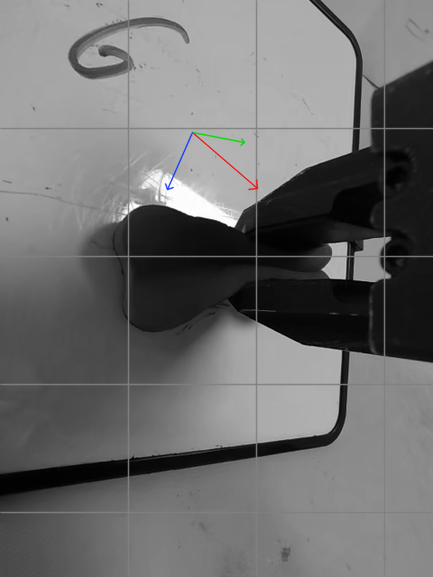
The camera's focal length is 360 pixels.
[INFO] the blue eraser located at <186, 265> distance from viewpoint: 10 cm.
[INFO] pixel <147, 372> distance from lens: 12 cm.
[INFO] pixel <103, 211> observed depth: 11 cm.
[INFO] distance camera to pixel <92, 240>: 11 cm.
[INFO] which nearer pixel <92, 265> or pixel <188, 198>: Pixel <92, 265>.
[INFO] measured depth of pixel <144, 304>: 10 cm.
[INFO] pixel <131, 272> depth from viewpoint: 10 cm.
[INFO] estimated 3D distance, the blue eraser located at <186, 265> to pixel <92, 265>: 3 cm.
